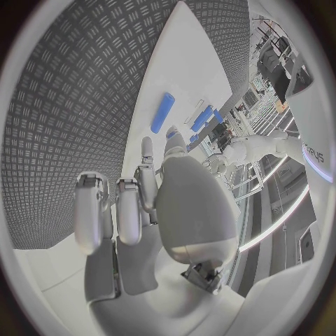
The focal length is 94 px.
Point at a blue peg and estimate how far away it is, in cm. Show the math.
Pixel: (162, 112)
Edge pixels: (152, 131), (170, 94)
Size in pixels = √((170 - 152)² + (131 - 94)²) = 41 px
Real size ≈ 4.8 cm
Depth = focal length · real size / size in pixels = 94 · 4.8 / 41 = 11.0 cm
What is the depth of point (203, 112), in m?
0.189
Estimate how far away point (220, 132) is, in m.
1.683
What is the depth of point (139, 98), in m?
0.089
